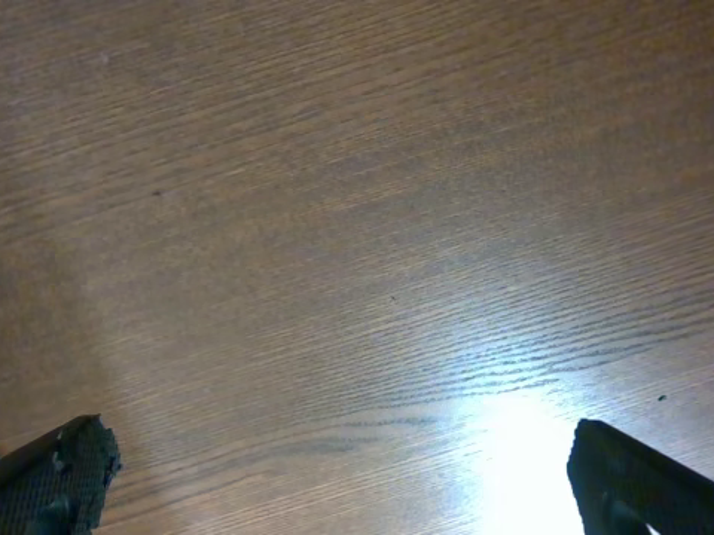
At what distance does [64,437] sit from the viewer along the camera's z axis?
79 mm

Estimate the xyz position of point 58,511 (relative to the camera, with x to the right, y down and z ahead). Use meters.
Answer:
(-0.050, 0.041, 0.078)

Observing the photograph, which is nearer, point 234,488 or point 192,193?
point 192,193

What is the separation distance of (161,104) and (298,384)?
0.163 metres

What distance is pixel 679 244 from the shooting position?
27.7 cm

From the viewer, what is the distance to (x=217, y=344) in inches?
10.22

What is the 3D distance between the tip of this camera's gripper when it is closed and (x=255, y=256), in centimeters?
16.9

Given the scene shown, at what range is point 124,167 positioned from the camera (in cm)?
23.4

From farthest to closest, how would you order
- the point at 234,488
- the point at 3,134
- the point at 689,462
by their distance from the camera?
the point at 689,462 > the point at 234,488 > the point at 3,134

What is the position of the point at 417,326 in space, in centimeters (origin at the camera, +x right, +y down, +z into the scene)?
(3.3, 3.3, 27.0)

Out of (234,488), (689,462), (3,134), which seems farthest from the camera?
(689,462)

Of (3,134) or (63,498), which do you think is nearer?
(63,498)

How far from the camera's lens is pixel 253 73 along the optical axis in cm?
23.2

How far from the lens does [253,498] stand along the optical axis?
0.926 ft

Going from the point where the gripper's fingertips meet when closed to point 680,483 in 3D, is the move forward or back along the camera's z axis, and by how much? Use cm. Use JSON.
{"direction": "back", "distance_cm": 2.6}

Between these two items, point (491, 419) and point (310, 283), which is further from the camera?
point (491, 419)

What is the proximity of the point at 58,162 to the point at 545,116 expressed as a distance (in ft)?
0.810

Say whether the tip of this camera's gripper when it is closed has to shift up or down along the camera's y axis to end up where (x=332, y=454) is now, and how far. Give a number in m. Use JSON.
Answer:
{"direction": "down", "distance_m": 0.075}

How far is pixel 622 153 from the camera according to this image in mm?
262

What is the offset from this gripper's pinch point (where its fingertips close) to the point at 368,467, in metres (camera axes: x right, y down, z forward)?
(0.011, 0.084, 0.192)

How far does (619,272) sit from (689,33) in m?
0.128

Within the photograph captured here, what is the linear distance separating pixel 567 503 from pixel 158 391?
25.9cm

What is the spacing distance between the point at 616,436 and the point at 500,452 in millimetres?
229

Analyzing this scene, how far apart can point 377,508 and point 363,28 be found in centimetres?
27.0

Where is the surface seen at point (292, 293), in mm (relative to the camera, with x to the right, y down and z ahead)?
(-35, 14, 258)

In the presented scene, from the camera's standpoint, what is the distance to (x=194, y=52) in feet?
0.743

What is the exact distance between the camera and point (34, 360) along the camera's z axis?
25.0cm
